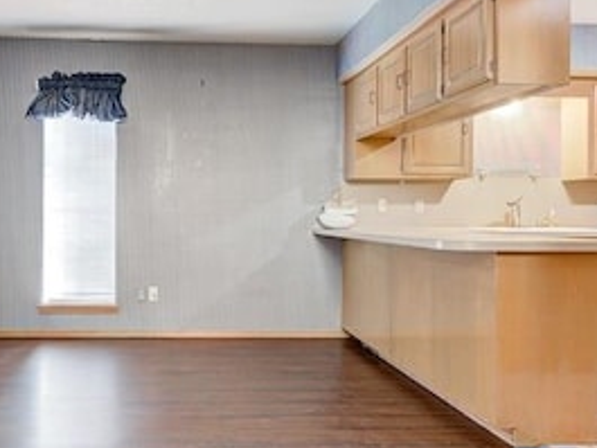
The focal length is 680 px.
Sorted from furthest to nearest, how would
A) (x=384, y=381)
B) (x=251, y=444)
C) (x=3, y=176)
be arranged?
1. (x=3, y=176)
2. (x=384, y=381)
3. (x=251, y=444)

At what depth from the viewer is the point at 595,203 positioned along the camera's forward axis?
6.40 metres

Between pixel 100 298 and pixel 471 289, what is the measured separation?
3.37m

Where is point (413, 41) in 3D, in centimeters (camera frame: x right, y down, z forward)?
(69, -116, 445)

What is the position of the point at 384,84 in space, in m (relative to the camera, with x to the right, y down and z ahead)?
(0.58, -1.01, 5.04)

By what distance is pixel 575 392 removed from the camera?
11.2 ft

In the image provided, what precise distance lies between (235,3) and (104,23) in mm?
1147

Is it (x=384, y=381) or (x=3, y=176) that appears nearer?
(x=384, y=381)

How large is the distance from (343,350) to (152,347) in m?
1.55

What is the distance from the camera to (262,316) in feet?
19.6

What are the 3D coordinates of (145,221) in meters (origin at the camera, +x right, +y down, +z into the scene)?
(-1.35, -0.02, 5.74)

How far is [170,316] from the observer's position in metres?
5.80

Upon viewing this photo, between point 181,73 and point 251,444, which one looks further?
point 181,73

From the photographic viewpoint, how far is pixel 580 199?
6.37 meters

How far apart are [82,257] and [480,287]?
3517 millimetres

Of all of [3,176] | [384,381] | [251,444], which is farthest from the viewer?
[3,176]

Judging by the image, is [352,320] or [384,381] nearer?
[384,381]

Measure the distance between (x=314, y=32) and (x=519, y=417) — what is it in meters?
3.48

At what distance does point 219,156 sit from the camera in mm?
5885

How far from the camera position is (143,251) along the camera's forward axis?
575cm

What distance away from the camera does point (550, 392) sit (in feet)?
11.2

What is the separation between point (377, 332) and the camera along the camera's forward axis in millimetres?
5065

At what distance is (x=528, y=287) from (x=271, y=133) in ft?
10.2
